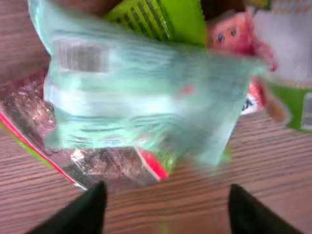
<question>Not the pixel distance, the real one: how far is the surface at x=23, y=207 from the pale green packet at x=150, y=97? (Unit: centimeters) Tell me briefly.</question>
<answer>Estimated: 20.6 cm.</answer>
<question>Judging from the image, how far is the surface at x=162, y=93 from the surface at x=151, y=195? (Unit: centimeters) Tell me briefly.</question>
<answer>16.3 cm</answer>
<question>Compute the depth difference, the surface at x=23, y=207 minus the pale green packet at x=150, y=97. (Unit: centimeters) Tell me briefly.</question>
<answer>The surface at x=23, y=207 sits 11.3 cm further back.</answer>
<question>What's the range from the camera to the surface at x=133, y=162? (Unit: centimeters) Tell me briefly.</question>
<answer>Somewhere near 16.7 cm.</answer>
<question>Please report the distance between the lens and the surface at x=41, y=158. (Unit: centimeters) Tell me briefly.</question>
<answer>I'd say 17.1 cm.</answer>
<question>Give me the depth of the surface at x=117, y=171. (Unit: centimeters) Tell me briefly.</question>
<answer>17.3 cm or so.</answer>
